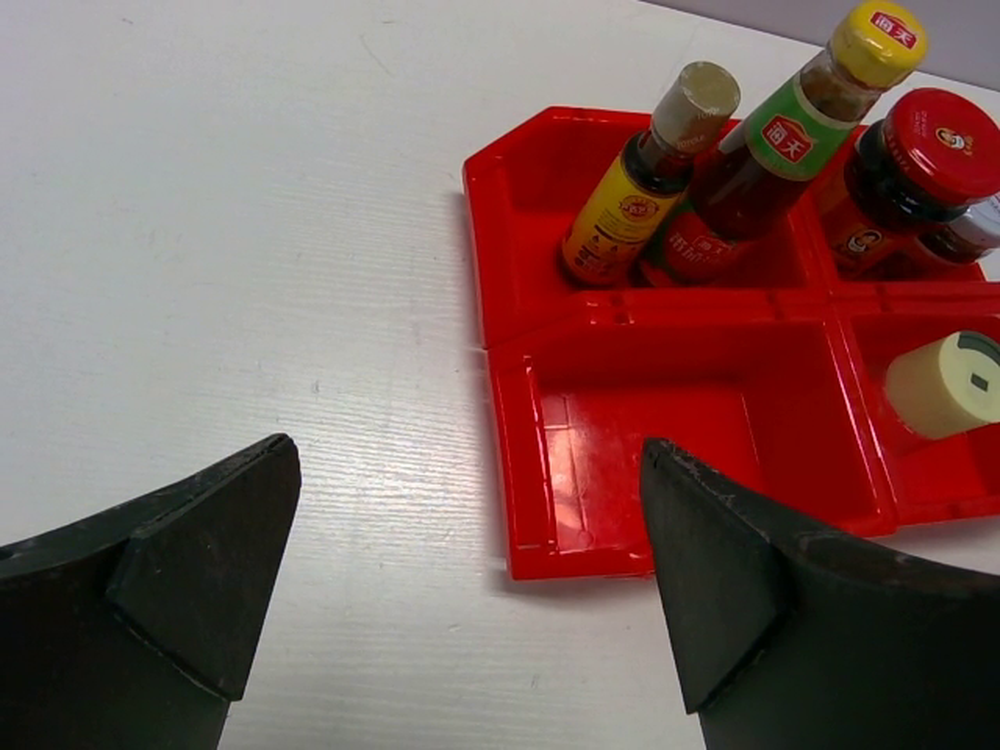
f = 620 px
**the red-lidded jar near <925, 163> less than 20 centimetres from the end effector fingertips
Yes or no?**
No

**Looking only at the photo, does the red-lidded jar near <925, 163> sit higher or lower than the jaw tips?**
Higher

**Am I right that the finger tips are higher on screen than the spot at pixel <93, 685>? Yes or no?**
Yes

